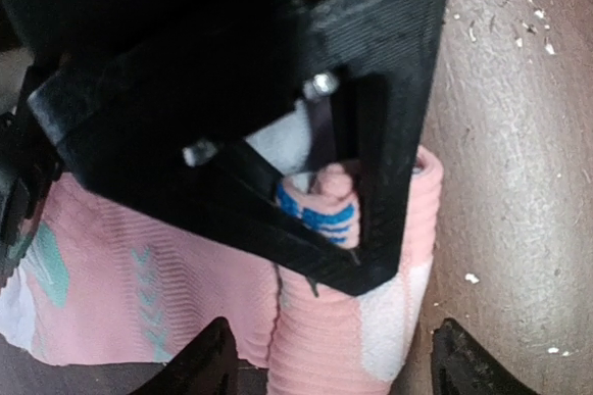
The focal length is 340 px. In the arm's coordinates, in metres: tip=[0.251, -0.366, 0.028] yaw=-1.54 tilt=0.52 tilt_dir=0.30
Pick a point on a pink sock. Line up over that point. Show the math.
Pink sock: at (338, 344)
Spot straight below the gripper: (334, 338)
Offset right in the image ≈ 0.002 m
Offset up in the image ≈ -0.001 m
Image right, in the arm's axes = (cos(yaw), sin(yaw)) = (cos(-1.54), sin(-1.54)) = (0.031, -1.000)
Image up, in the arm's axes = (-sin(yaw), cos(yaw)) = (1.000, 0.031)
Move = offset right × image right + offset up × image up = 0.002 × (0.031, -1.000) + (-0.001) × (1.000, 0.031) = (-0.001, -0.002) m
Goal = tip + move = (0.251, -0.366) + (-0.001, -0.002) = (0.250, -0.368) m
Length of the move = √((-0.001)² + (-0.002)²) = 0.002 m
Lined up before moving (within 0.02 m)? 0.002 < 0.02, so yes
